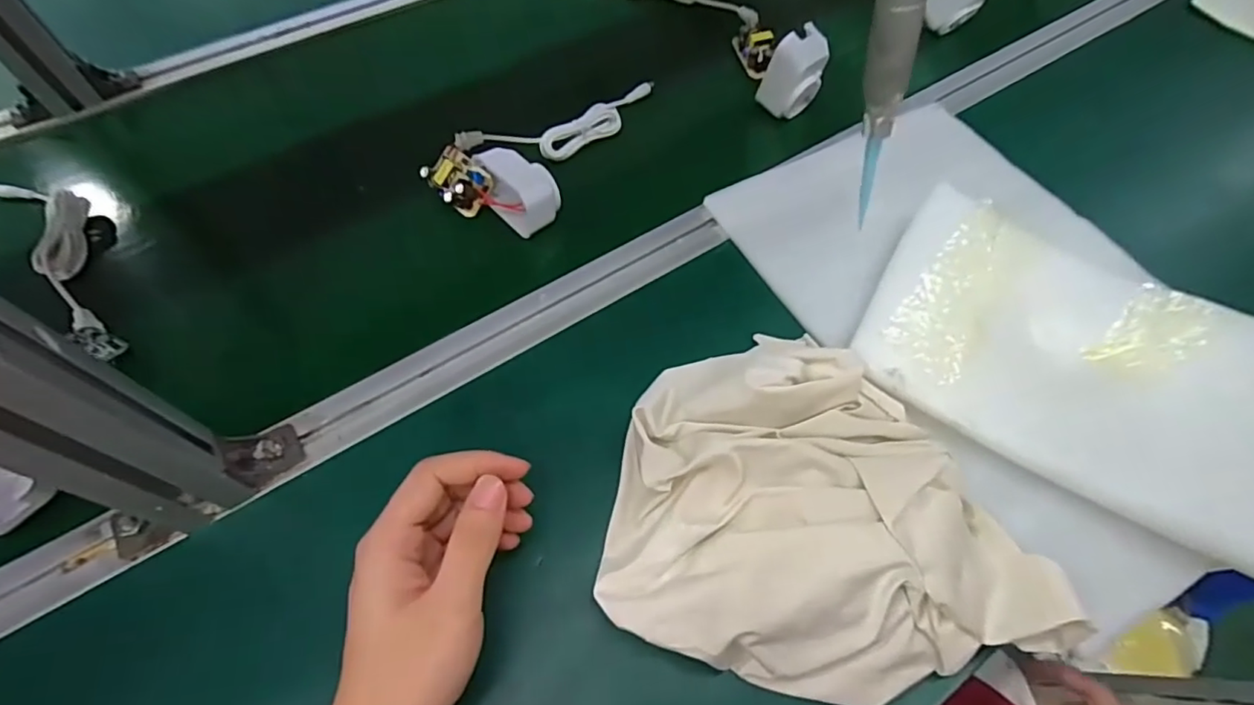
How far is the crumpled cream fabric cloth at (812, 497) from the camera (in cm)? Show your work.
Edge pixels: (594, 599), (1080, 603)
Physical size ≈ 26.5 cm
Size in the image = √((1080 - 594)² + (603 - 599)²) = 486 px
Focal length ≈ 580 px
Distance from the camera = focal length × physical size / size in the image = 580 × 26.5 / 486 = 31.6 cm
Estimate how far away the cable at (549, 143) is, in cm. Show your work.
Edge pixels: (454, 143), (652, 88)
Physical size ≈ 17.6 cm
Size in the image = √((652 - 454)² + (143 - 88)²) = 205 px
Distance from the camera = focal length × physical size / size in the image = 580 × 17.6 / 205 = 49.8 cm
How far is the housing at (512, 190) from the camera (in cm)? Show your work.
Edge pixels: (497, 147), (528, 238)
Physical size ≈ 7.3 cm
Size in the image = √((528 - 497)² + (238 - 147)²) = 96 px
Distance from the camera = focal length × physical size / size in the image = 580 × 7.3 / 96 = 44.1 cm
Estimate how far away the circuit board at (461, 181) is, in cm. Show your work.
Edge pixels: (421, 166), (478, 213)
Physical size ≈ 5.8 cm
Size in the image = √((478 - 421)² + (213 - 166)²) = 74 px
Distance from the camera = focal length × physical size / size in the image = 580 × 5.8 / 74 = 45.5 cm
